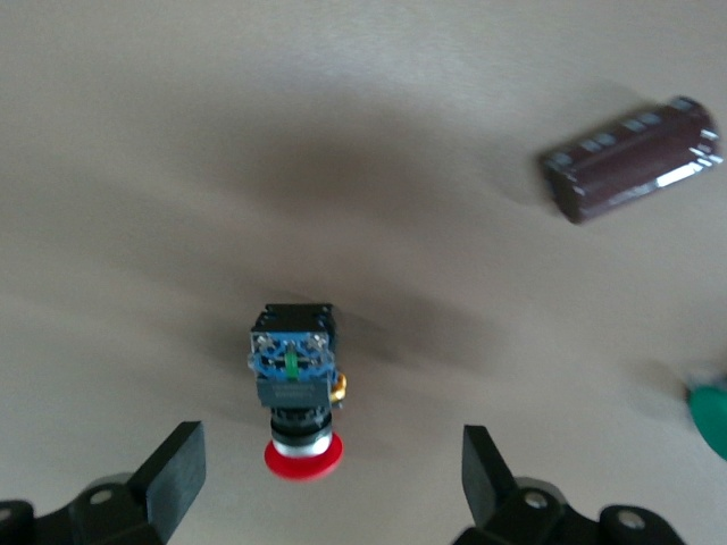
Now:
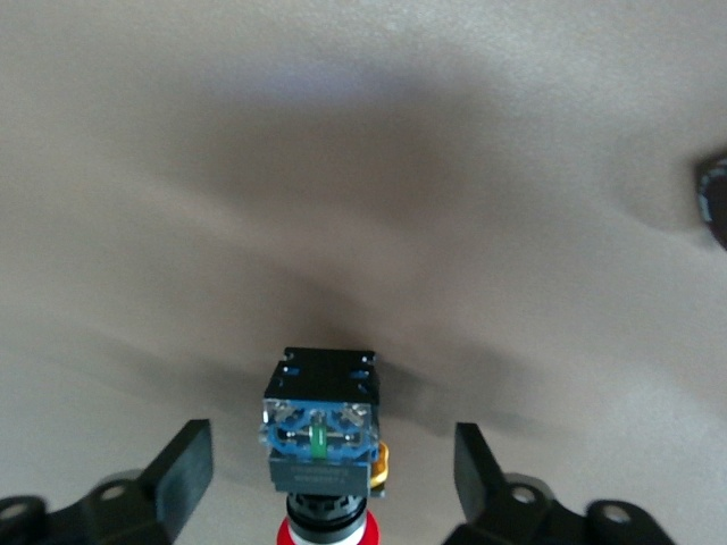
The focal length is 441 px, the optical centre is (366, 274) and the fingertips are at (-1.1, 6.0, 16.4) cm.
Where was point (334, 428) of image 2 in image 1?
[303, 354]
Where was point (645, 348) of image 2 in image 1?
[528, 291]
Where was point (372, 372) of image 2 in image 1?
[329, 316]
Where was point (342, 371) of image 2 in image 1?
[307, 315]
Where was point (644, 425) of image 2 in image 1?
[535, 350]
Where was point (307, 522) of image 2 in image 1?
[285, 431]
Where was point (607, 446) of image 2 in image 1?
[511, 370]
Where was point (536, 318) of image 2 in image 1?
[448, 272]
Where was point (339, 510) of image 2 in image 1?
[309, 420]
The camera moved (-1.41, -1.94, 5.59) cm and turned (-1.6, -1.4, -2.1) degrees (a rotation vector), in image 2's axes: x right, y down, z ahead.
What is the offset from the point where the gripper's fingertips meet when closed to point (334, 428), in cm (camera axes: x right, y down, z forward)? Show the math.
Same point in image 1: (303, 354)
Lens distortion: small
With the camera's turn undone = (303, 354) rotated by (1.6, 1.4, 2.1) degrees = (312, 339)
Shift in y = 339 - 428 = -89 px
Pixels from centre = 339 - 274 = 65 px
Depth = (focal length * move down - pixels from centre * move ahead) / shift = (441 * (-1.94) - 65 * 5.59) / (-89) = (-855.54 - 363.35) / (-89) = -1218.89 / (-89) = 13.7 cm
Right of the camera = (x - centre x) * depth / focal length = (334 - 366) * 13.7 / 441 = -1.0 cm
Down from the camera = (y - centre y) * depth / focal length = (428 - 274) * 13.7 / 441 = 4.8 cm
Offset = (right, down, depth) - fingertips = (-1.0, 4.8, 13.7) - (-1.1, 6.0, 16.4) = (0.1, -1.2, -2.7) cm
Between the fingers? maybe
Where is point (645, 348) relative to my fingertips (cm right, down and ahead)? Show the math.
Same point in image 1: (528, 291)
Lens distortion: small
With the camera's turn undone = (528, 291) rotated by (1.6, 1.4, 2.1) degrees = (540, 285)
Shift in x = 540 - 645 = -105 px
Pixels from centre = 540 - 366 = 174 px
Depth = (focal length * move right - pixels from centre * move ahead) / shift = (441 * (-1.41) - 174 * 5.59) / (-105) = (-621.81 - 972.66) / (-105) = -1594.47 / (-105) = 15.2 cm
Right of the camera = (x - centre x) * depth / focal length = (645 - 366) * 15.2 / 441 = 9.6 cm
Down from the camera = (y - centre y) * depth / focal length = (348 - 274) * 15.2 / 441 = 2.6 cm
Offset = (right, down, depth) - fingertips = (9.6, 2.6, 15.2) - (-1.1, 6.0, 16.4) = (10.7, -3.4, -1.2) cm
Between the fingers? no
